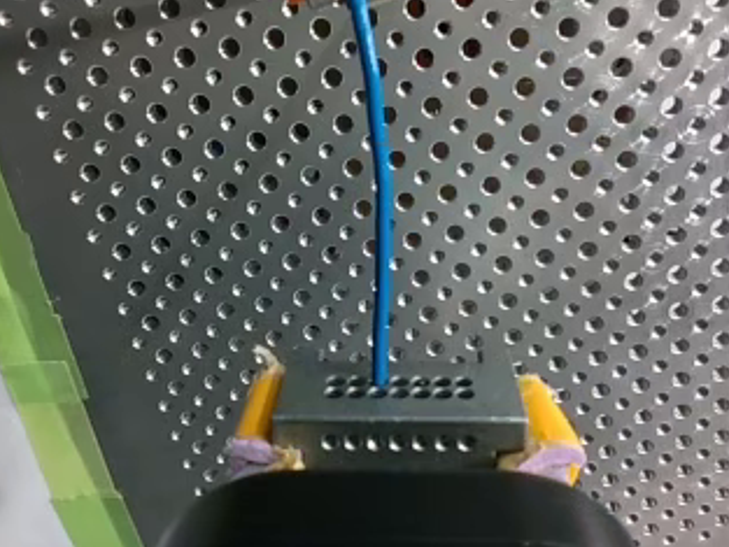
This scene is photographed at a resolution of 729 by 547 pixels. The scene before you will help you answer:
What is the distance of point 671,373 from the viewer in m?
0.353

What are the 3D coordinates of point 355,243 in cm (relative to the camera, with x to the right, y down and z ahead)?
(-0.4, -1.4, 33.5)

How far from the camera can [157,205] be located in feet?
1.100

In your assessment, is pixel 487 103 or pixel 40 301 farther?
pixel 40 301

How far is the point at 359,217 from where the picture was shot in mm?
330

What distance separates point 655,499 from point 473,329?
0.151 meters

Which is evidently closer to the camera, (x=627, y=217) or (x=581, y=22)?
(x=581, y=22)

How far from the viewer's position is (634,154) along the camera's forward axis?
31.0 cm

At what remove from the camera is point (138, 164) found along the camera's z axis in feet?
1.085

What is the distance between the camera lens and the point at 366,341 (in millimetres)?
358

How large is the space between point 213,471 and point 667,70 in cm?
31.4

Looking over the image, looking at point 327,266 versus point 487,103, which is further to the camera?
point 327,266

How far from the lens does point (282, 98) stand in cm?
31.0

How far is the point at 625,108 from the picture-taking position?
0.997 feet

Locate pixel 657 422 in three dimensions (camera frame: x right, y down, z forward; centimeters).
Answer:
(15.6, 7.9, 36.5)

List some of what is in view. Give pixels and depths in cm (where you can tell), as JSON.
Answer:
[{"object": "perforated tabletop", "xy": [653, 224], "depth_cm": 32.3}, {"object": "dark block connector", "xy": [397, 417]}, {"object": "blue cable", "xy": [380, 224]}]

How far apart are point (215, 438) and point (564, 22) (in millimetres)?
275

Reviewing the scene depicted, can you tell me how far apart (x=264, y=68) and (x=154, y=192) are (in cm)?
7.8
